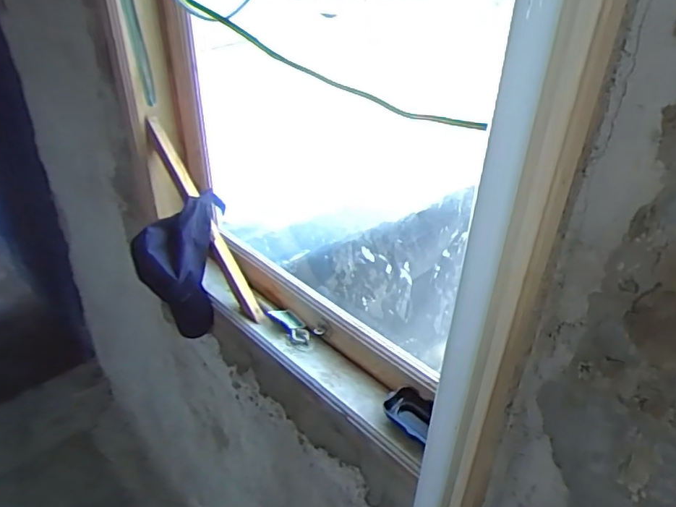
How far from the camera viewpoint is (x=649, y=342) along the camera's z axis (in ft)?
1.138

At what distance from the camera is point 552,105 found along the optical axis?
0.303 metres

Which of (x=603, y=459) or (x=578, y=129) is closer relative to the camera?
(x=578, y=129)

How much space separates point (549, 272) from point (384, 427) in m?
0.364

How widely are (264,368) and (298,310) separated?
10.7 centimetres

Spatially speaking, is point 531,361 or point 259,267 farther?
point 259,267

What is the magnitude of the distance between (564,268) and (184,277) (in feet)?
2.013

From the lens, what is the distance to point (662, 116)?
29.7cm

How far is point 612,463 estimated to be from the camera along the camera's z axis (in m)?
0.401

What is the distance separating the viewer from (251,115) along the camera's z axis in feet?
3.276

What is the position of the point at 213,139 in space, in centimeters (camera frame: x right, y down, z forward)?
(-22.3, -20.3, 92.1)

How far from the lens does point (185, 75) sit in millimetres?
841

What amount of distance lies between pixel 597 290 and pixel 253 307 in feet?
1.911

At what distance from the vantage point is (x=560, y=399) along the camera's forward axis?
0.414 m

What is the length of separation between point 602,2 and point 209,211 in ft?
2.269

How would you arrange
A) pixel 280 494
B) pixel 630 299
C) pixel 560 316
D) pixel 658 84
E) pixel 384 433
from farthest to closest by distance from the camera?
pixel 280 494, pixel 384 433, pixel 560 316, pixel 630 299, pixel 658 84

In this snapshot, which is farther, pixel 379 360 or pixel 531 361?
pixel 379 360

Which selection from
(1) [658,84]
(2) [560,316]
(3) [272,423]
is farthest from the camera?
(3) [272,423]

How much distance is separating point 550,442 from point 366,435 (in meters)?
0.284

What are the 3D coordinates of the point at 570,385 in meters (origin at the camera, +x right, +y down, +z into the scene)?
(0.184, 0.104, 0.402)

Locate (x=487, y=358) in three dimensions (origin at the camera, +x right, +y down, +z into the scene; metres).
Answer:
(0.120, 0.084, 0.408)

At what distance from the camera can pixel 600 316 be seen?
370mm

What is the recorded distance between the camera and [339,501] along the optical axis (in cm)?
76.0
